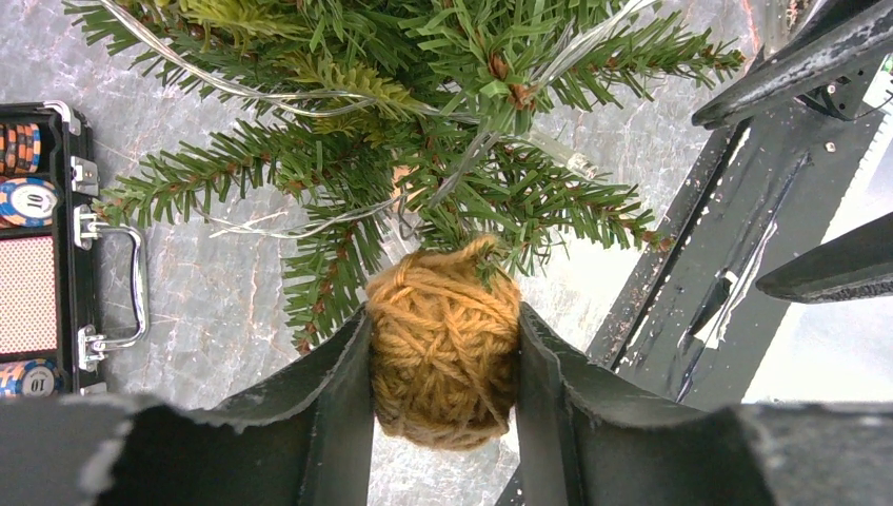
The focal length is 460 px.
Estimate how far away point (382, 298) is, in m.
0.129
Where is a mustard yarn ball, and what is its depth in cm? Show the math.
Pixel: (442, 353)
Opposite edges: (439, 251), (453, 451)
Span in the image = sqrt((453 - 439)^2 + (451 - 251)^2) = 200 px
True span ≈ 5.6 cm
Distance = focal length * true span / span in the image = 460 * 5.6 / 200 = 12.9 cm
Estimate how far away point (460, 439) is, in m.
0.124
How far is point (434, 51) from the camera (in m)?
0.084
